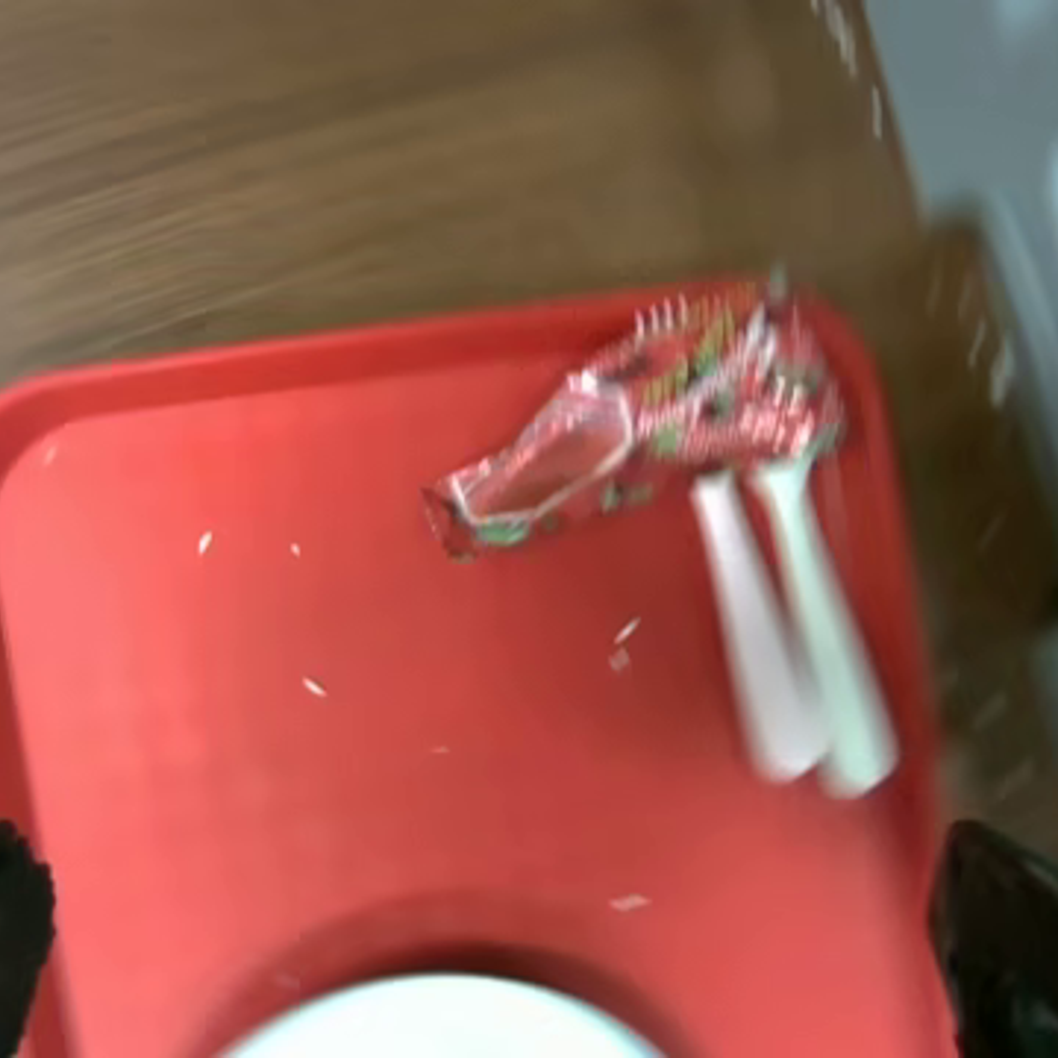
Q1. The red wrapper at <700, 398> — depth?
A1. 30.1 cm

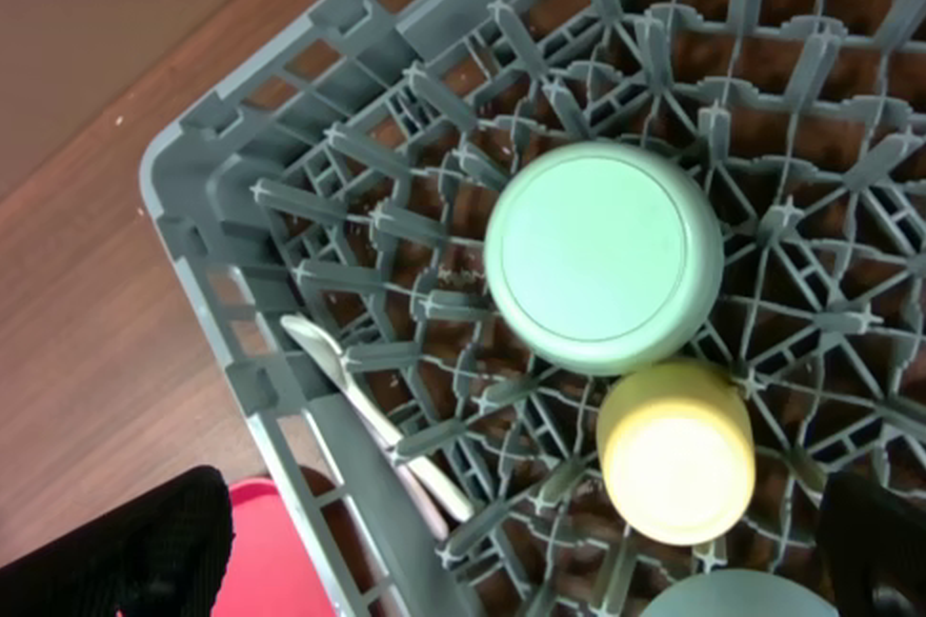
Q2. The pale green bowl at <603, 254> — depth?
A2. 27.0 cm

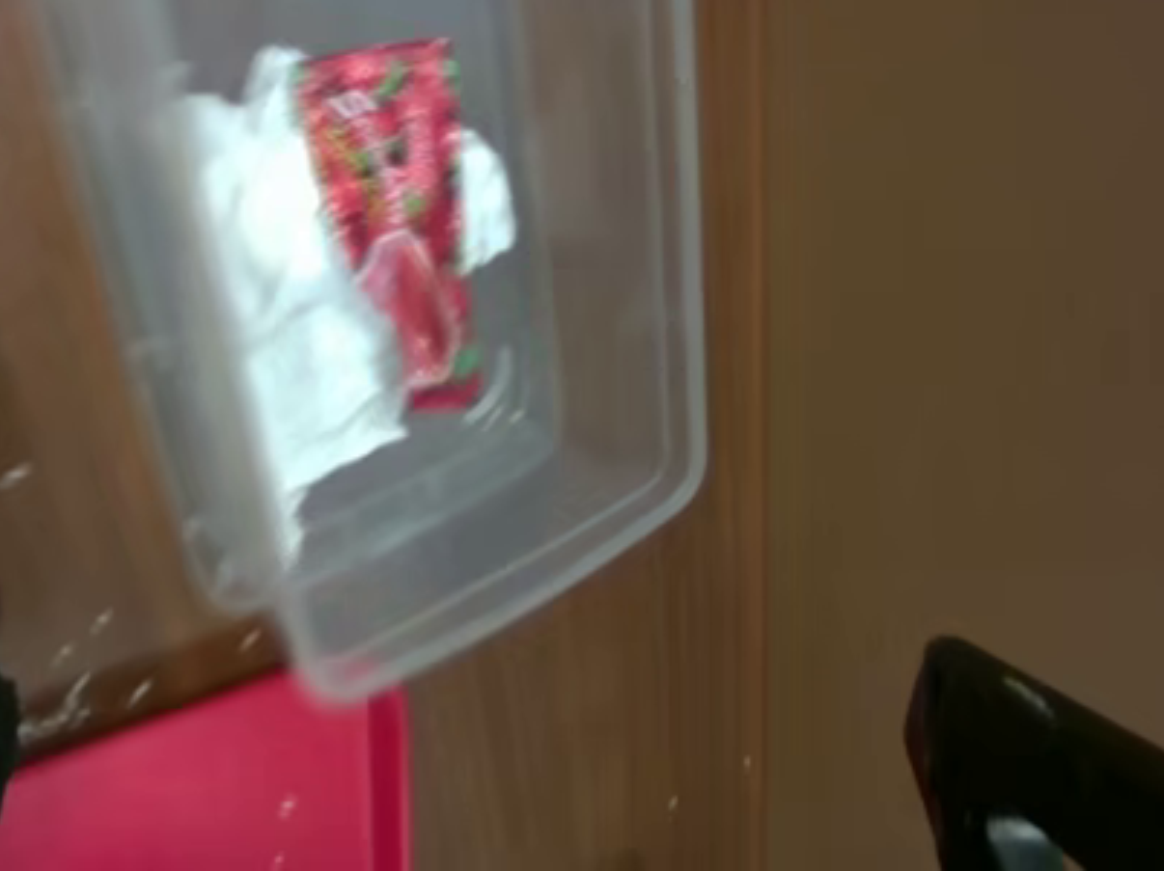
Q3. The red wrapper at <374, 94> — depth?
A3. 32.3 cm

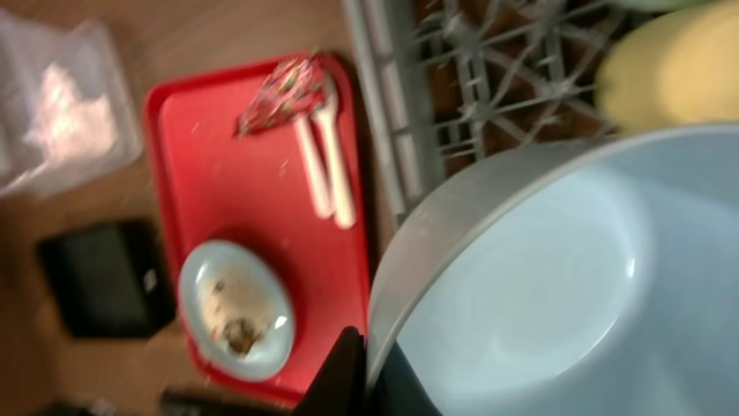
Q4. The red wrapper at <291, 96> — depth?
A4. 36.8 cm

